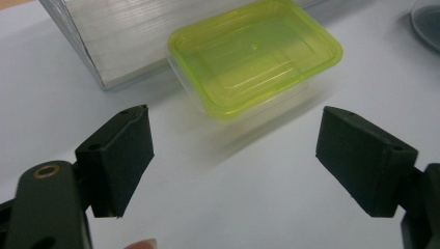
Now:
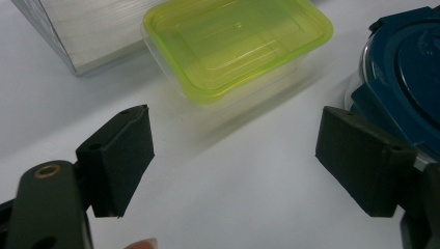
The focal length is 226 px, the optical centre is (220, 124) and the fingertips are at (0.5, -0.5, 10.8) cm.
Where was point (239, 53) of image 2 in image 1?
[254, 73]
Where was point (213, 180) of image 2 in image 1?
[227, 190]
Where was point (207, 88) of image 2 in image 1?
[224, 105]
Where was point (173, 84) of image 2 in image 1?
[193, 100]
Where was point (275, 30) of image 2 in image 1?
[288, 51]
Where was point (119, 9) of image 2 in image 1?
[144, 30]
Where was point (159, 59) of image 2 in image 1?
[180, 76]
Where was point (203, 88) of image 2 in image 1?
[221, 105]
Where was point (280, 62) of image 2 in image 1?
[293, 82]
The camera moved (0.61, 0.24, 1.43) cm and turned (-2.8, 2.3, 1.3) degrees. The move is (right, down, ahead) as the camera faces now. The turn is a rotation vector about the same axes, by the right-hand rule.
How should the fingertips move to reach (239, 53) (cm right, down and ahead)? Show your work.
In image 1: (254, 73)
Lens distortion: small
Corrected for the turn = (254, 73) rotated by (2.8, -2.3, -1.3) degrees = (244, 61)
Disparity in y = 61 - 53 = 8 px, too small to triangulate
Estimated depth: about 19.3 cm
Right of the camera = (x - centre x) * depth / focal length = (239 - 220) * 19.3 / 226 = 1.6 cm
Down from the camera = (y - centre y) * depth / focal length = (53 - 124) * 19.3 / 226 = -6.1 cm
Offset = (right, down, depth) - fingertips = (1.6, -6.1, 19.3) - (0.5, -0.5, 10.8) = (1.1, -5.6, 8.5) cm
Between the fingers? no
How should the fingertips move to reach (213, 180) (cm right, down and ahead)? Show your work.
In image 1: (227, 190)
Lens distortion: small
Corrected for the turn = (227, 190) rotated by (2.8, -2.3, -1.3) degrees = (219, 178)
Disparity in x = 219 - 213 = 6 px, too small to triangulate
Estimated depth: about 18.7 cm
Right of the camera = (x - centre x) * depth / focal length = (213 - 220) * 18.7 / 226 = -0.6 cm
Down from the camera = (y - centre y) * depth / focal length = (180 - 124) * 18.7 / 226 = 4.6 cm
Offset = (right, down, depth) - fingertips = (-0.6, 4.6, 18.7) - (0.5, -0.5, 10.8) = (-1.1, 5.1, 7.9) cm
Between the fingers? no
